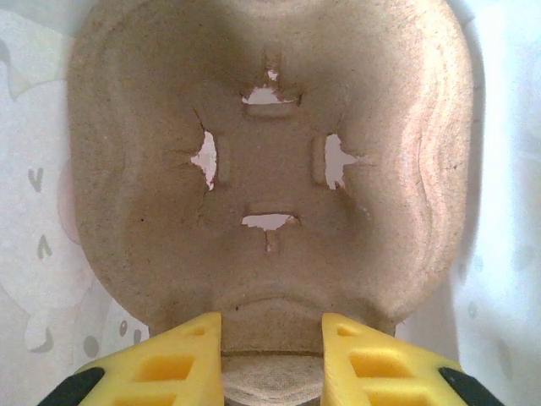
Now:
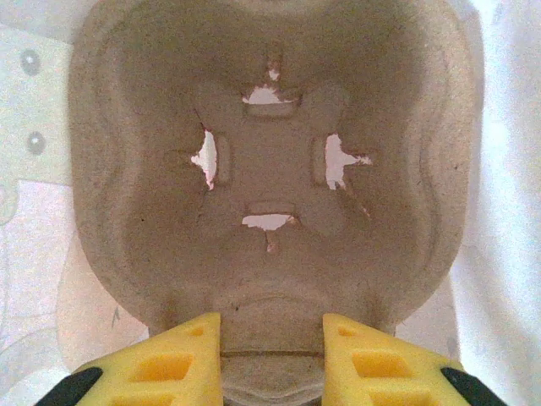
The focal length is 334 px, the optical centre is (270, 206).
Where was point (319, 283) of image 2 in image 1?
moved
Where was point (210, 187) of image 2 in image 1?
moved
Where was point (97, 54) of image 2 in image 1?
moved
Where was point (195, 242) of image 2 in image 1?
moved
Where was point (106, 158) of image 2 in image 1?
moved
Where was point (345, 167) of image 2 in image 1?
moved
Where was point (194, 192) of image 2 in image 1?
moved
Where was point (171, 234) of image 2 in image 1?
moved
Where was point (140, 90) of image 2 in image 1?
moved
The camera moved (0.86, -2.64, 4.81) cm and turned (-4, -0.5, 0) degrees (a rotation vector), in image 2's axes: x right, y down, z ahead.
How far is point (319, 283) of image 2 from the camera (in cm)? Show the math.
In image 1: it moved, so can't triangulate
Estimated depth ≈ 9.1 cm
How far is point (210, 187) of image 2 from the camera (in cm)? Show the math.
In image 1: it moved, so can't triangulate
Estimated depth ≈ 10.8 cm
